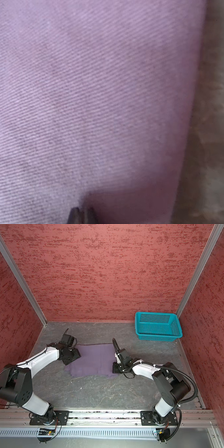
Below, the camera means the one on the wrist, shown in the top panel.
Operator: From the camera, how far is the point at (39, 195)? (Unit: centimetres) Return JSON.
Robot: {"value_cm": 10.4}
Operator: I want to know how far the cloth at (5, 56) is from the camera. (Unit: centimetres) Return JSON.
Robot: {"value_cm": 9.4}
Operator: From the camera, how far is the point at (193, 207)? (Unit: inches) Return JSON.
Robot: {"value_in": 4.1}
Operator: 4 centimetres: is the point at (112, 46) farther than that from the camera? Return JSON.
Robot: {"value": true}
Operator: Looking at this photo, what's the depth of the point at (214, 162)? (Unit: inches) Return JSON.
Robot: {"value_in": 3.9}
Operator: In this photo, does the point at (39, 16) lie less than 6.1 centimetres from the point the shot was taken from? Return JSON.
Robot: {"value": false}
